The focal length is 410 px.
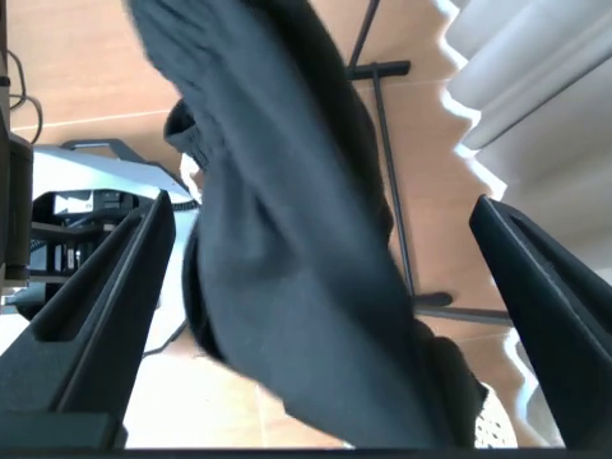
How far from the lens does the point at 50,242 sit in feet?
3.02

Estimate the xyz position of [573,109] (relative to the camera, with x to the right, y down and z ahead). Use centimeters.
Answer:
(63.7, -28.7, 97.7)

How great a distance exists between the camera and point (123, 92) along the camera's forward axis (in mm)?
1285

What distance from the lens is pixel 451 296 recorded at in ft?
4.17

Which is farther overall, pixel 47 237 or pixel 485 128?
pixel 485 128

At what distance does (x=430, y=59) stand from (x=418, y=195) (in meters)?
0.48

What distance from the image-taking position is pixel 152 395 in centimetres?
117.3

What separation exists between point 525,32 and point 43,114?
4.644 ft

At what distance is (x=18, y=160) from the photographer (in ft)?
1.45

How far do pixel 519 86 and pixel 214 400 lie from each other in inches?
48.94

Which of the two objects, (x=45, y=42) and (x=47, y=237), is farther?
(x=45, y=42)

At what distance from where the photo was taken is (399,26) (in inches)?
55.03

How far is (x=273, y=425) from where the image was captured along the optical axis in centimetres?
119.6

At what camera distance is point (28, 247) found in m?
0.47

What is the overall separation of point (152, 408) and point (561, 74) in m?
1.39

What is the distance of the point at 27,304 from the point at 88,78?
753mm

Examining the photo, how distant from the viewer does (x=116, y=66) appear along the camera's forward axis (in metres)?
1.29

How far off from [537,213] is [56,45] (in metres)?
1.58

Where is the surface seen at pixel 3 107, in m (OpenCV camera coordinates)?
(-0.293, -0.118, 0.380)

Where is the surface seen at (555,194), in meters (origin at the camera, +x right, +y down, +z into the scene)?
(0.661, -0.093, 1.088)
